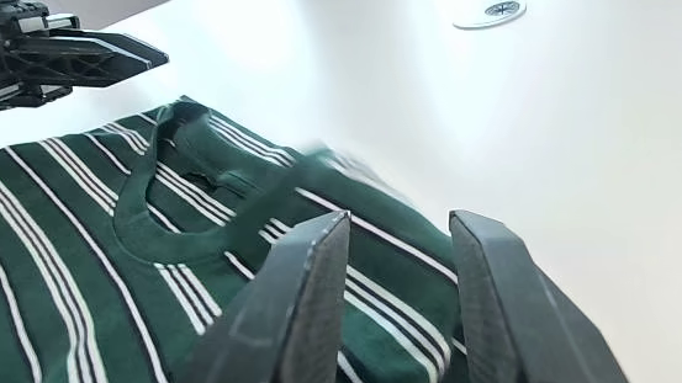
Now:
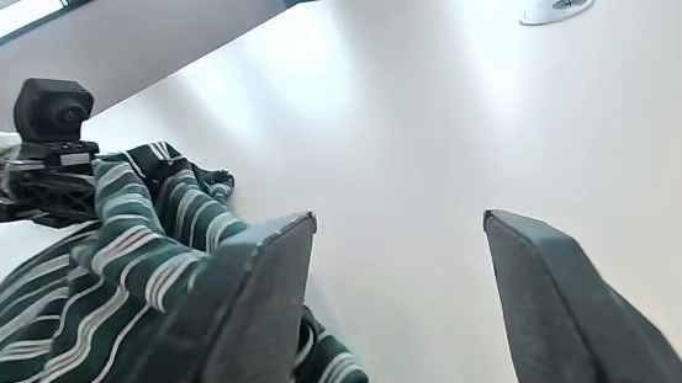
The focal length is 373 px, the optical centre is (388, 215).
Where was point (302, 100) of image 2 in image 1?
[226, 79]
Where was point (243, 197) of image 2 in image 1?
hidden
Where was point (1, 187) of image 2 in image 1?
out of view
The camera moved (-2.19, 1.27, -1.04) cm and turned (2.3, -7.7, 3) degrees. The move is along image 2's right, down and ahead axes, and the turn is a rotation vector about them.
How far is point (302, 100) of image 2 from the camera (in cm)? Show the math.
In image 1: (226, 79)
Lens distortion: small
Without the rotation = (226, 79) rotated by (-2.3, 7.7, -3) degrees = (278, 109)
Disparity in x = 278 - 302 = -24 px
Pixels from centre = 278 - 388 = -110 px
Depth = (focal length * move right - pixels from centre * move ahead) / disparity = (373 * (-2.19) - (-110) * (-1.04)) / (-24) = (-816.87 - 114.4) / (-24) = -931.27 / (-24) = 38.8 cm
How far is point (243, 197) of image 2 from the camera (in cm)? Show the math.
In image 1: hidden, so can't triangulate
Depth ≈ 28.8 cm
